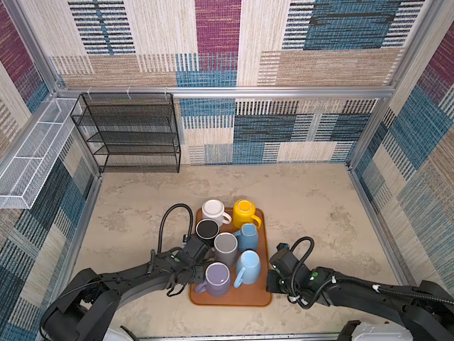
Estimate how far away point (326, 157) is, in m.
1.25
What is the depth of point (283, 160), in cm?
126.8
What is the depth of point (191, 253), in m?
0.71
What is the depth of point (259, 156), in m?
1.25
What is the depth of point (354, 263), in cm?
93.9
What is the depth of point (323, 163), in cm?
126.5
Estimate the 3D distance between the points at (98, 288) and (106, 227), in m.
0.59
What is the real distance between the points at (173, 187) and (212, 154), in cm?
23.4
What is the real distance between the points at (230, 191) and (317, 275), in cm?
56.5
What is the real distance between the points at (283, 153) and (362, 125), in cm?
34.1
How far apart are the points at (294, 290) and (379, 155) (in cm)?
73.8
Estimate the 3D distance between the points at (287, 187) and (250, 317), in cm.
56.4
